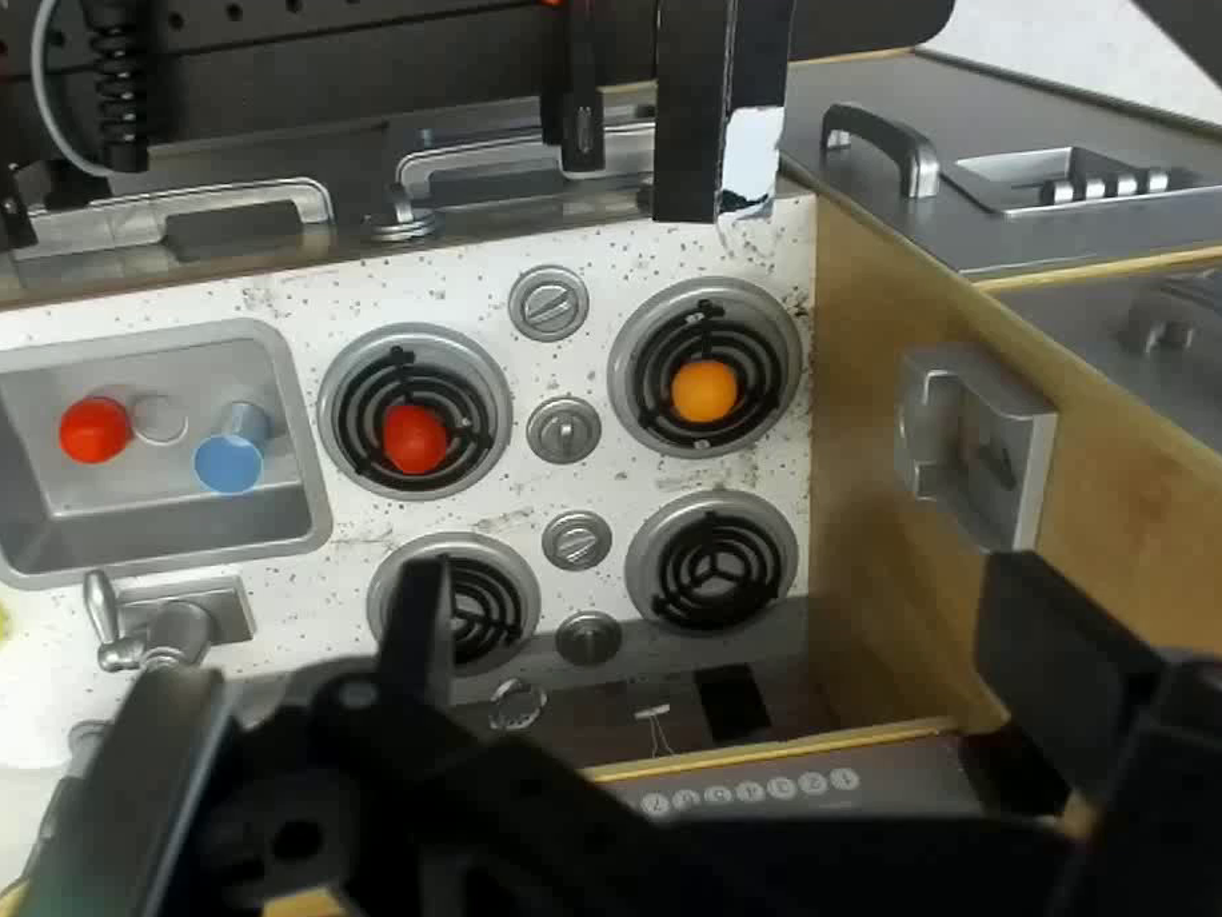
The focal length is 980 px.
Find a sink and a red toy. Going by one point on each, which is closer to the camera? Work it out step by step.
Sink: pixel (139, 537), depth ≈ 74.5 cm
Red toy: pixel (415, 438), depth ≈ 65.2 cm
Depths: 65.2 < 74.5
Answer: red toy
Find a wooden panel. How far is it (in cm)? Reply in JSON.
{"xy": [859, 481], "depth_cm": 61.6}
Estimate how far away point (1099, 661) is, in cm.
12.8
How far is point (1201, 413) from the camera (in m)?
0.335
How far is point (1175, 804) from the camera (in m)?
0.090
